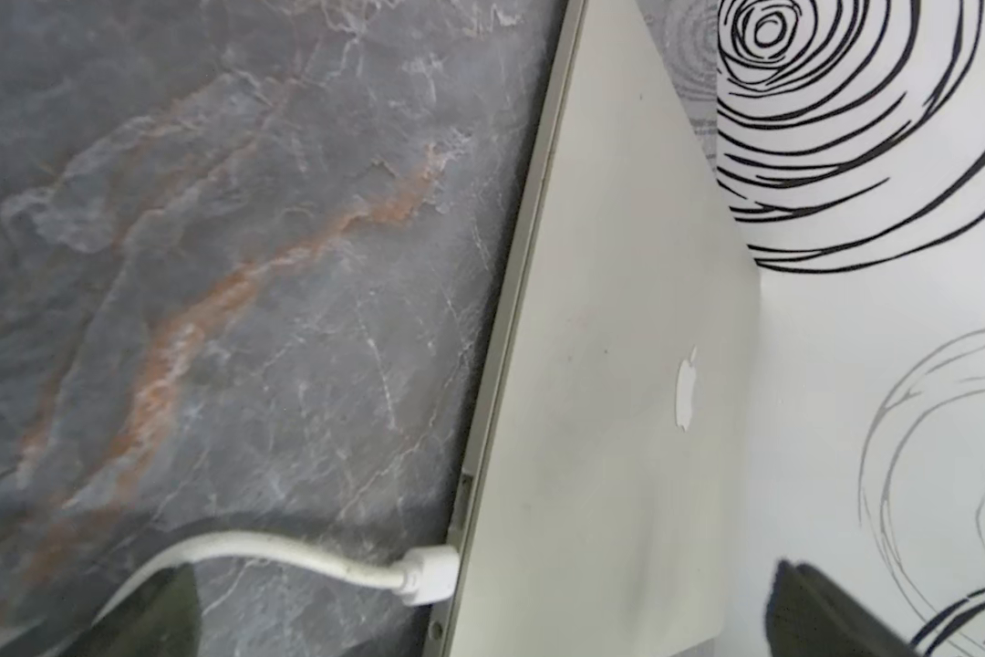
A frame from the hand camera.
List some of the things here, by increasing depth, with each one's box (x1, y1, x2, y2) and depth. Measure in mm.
- white charging cable: [98, 531, 460, 618]; 137 mm
- white plastic object: [393, 545, 460, 606]; 138 mm

